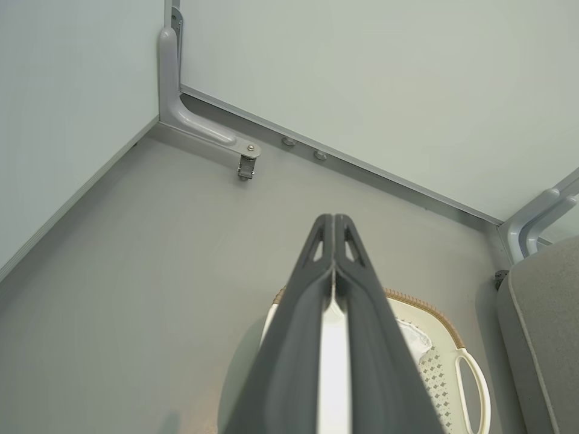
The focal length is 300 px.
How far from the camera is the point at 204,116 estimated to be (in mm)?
808

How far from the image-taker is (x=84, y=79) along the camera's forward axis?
397mm

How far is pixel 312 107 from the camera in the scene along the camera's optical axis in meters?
0.694

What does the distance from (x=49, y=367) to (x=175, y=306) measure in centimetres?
17.0

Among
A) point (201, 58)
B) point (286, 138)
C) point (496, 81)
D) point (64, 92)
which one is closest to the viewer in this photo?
point (64, 92)

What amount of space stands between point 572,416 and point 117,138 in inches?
33.97

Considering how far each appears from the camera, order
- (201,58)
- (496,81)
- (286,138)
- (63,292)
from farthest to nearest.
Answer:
(286,138) > (201,58) > (496,81) > (63,292)

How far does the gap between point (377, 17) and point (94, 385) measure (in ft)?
2.441

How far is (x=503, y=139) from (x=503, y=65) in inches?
6.75

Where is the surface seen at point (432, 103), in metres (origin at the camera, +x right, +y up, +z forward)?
(0.315, 0.250, 0.616)

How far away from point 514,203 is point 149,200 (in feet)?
2.957

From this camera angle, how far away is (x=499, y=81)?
54.9cm

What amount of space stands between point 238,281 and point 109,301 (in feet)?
0.648

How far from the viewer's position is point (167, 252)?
21.51 inches

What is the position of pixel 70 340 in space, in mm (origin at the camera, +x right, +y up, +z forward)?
(-302, -171, 421)

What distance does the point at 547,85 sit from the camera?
1.735ft

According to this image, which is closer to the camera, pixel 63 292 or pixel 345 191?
pixel 63 292

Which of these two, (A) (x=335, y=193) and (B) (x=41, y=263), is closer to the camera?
(B) (x=41, y=263)

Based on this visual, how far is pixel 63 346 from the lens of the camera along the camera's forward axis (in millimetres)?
414

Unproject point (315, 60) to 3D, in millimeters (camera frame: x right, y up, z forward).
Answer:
(55, 329, 621)

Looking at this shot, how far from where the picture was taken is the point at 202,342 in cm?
46.1

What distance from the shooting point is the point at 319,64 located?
623mm

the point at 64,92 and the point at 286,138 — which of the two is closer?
the point at 64,92
